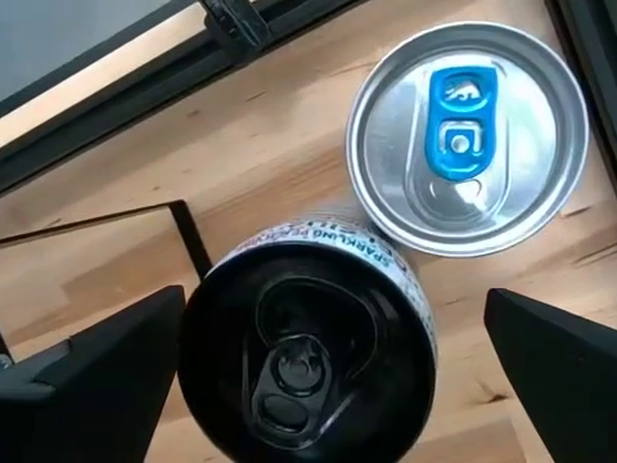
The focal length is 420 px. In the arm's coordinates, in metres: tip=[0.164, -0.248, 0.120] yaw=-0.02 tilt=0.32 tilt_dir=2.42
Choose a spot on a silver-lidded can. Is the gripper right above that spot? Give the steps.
Silver-lidded can: pixel (469, 136)
Going straight down, the gripper lands at: (348, 302)
Error right in the picture ≈ 0.027 m
Error up in the picture ≈ 0.042 m
Picture right, in the arm's axes = (cos(yaw), sin(yaw)) = (cos(-0.02), sin(-0.02)) = (1.000, -0.020)
Picture up, in the arm's axes = (-sin(yaw), cos(yaw)) = (0.020, 1.000)
Move = error right × picture right + error up × picture up = 0.027 × (1.000, -0.020) + 0.042 × (0.020, 1.000) = (0.028, 0.041) m
Target = tip + move = (0.164, -0.248) + (0.028, 0.041) = (0.192, -0.207) m
Distance to move = √(0.028² + 0.041²) = 0.050 m
Lined up (within 0.02 m)? 0.050 ≥ 0.02, so no
